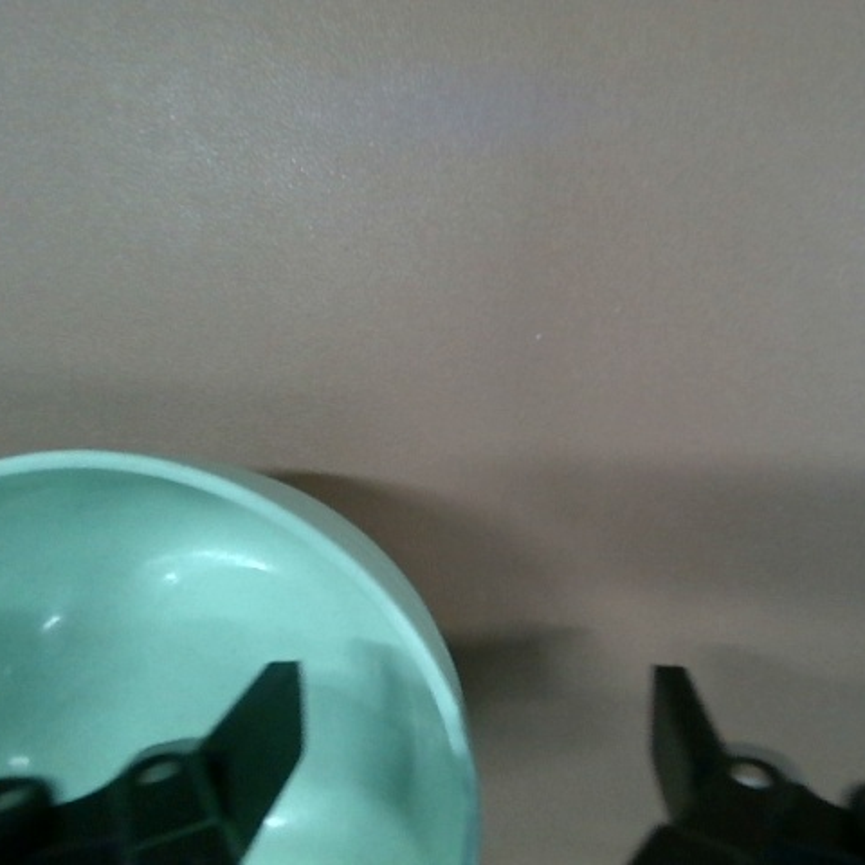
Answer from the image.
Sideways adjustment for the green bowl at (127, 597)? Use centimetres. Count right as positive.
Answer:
-8.9
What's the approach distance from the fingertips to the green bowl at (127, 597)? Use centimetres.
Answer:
1.2
